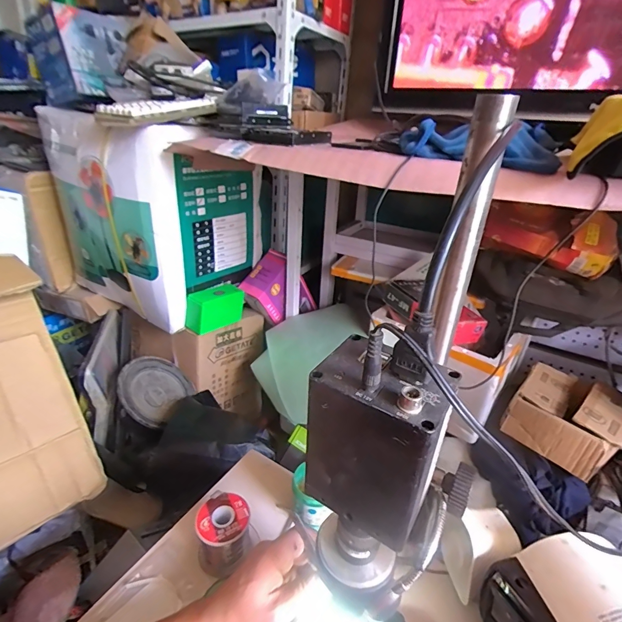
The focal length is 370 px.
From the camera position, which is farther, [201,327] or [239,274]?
[239,274]

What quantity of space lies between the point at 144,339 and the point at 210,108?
0.680 m

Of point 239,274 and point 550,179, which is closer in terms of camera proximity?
point 550,179

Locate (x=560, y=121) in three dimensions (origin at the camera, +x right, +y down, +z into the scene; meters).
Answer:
(0.504, -0.383, 0.737)

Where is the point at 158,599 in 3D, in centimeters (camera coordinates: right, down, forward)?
(-17.3, 32.8, 41.5)

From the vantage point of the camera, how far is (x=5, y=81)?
1.408 meters

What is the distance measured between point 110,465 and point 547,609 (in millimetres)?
825

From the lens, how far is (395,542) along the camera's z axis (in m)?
0.199

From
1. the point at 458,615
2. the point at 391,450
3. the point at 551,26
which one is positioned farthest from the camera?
the point at 551,26

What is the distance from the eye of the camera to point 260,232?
107.1 centimetres

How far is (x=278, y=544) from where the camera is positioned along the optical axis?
1.206 ft

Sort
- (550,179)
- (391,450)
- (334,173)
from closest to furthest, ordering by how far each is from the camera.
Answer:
(391,450), (550,179), (334,173)

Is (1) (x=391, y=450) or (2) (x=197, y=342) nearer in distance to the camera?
(1) (x=391, y=450)

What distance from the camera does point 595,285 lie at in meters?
0.844

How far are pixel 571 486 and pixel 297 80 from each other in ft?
4.392

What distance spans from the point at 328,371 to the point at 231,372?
3.105 ft

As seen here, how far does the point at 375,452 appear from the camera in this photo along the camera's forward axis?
0.592 feet

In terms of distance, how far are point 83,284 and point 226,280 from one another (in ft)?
1.618

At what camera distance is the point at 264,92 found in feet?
2.520

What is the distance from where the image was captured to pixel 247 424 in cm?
88.1

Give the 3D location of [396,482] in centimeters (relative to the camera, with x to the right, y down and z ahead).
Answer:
(4.2, 8.5, 18.0)

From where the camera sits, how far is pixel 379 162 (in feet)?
1.878

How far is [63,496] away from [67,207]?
30.12 inches
